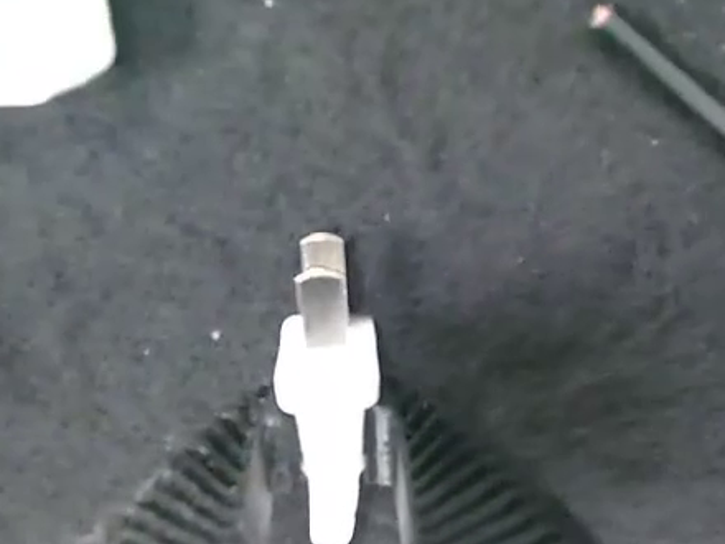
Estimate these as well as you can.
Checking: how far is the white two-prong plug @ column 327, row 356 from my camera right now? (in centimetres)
Approx. 11.2 centimetres
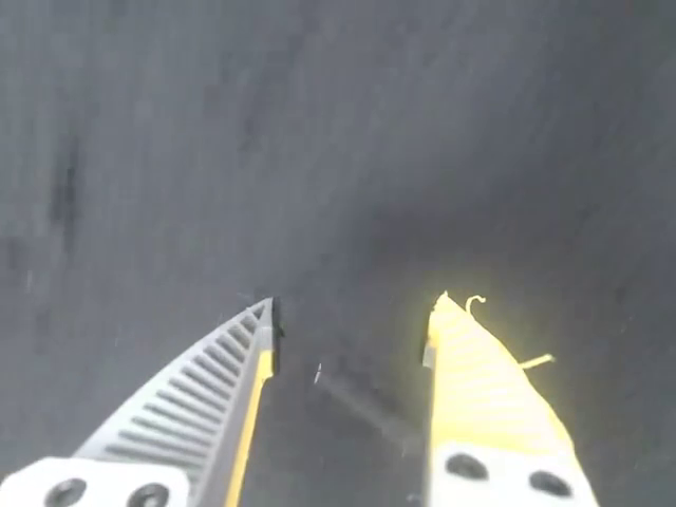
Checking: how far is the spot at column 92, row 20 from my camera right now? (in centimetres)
Approx. 12.6 centimetres
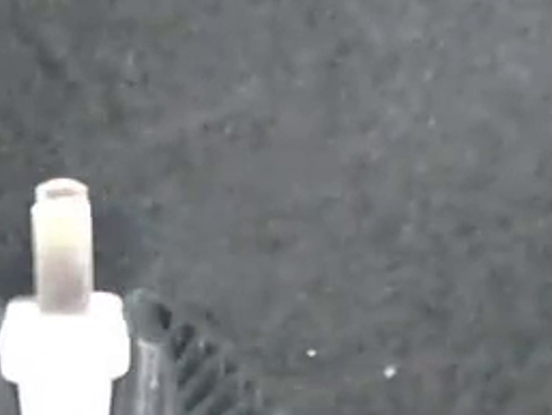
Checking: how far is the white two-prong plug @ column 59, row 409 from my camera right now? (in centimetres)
Approx. 11.6 centimetres
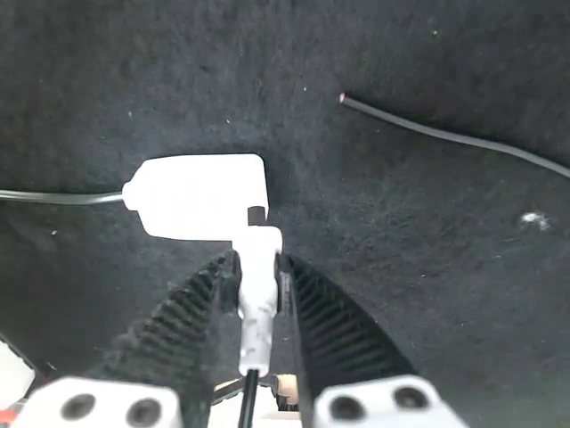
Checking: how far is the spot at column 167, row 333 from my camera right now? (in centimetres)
Approx. 9.3 centimetres
